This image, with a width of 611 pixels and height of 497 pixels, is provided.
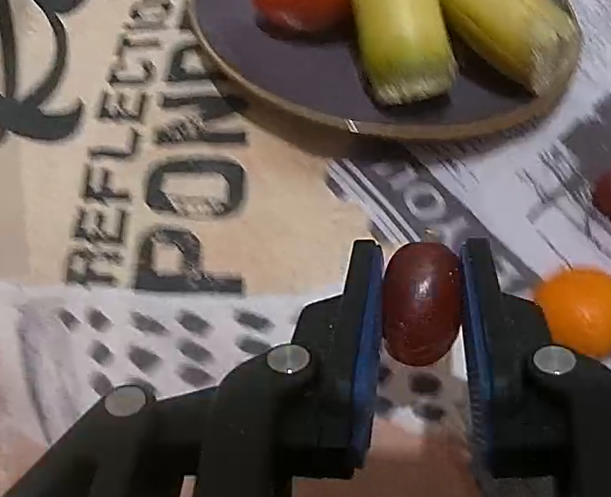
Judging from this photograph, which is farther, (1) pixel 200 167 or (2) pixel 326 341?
(1) pixel 200 167

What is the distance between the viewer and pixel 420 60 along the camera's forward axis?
19.1 centimetres

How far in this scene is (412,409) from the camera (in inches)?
6.52

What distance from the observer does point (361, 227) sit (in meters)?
0.197

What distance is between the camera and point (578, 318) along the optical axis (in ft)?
0.498

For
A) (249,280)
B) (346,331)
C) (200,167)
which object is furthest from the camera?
(200,167)

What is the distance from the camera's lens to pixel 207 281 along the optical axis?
190 mm

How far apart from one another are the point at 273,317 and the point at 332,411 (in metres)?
0.104

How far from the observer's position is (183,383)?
17.1 centimetres

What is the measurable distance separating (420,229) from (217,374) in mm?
90

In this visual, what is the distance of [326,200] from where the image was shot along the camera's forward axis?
0.204m

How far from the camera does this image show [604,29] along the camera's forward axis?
9.76 inches

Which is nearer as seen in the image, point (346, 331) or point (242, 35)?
point (346, 331)

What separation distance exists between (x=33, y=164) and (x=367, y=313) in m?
0.179

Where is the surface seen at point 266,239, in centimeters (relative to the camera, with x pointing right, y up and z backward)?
(-1.4, 0.3, -19.8)

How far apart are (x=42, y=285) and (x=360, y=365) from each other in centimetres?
15.0

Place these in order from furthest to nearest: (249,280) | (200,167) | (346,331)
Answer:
(200,167) > (249,280) > (346,331)

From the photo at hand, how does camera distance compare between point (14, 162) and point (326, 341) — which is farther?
point (14, 162)

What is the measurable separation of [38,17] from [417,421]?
0.263 m

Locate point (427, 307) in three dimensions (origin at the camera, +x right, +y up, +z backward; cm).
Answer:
(2.5, -1.3, -11.1)

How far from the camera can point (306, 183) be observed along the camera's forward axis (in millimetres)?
208

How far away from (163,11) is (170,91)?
55mm

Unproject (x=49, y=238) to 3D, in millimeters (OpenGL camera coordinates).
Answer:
(-103, -2, -199)
